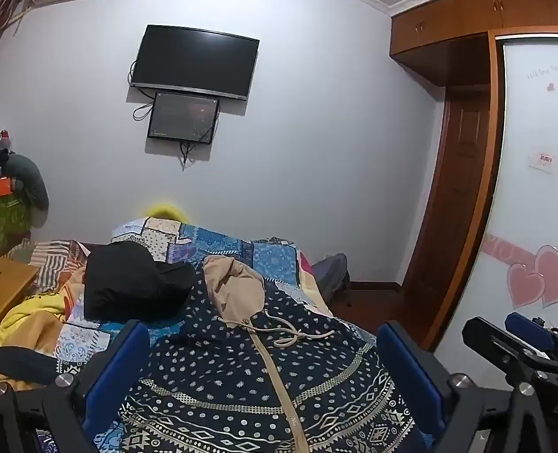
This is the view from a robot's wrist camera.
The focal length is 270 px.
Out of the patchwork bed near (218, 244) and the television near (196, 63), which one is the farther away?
The television
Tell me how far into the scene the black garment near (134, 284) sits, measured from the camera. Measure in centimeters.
Approx. 51.9 cm
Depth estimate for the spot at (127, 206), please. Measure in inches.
Approx. 60.2 in
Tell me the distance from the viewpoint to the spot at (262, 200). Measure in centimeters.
Approx. 182.3 cm
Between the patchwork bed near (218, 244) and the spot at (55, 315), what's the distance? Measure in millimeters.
Approx. 654 mm
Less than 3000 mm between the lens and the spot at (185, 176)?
Yep
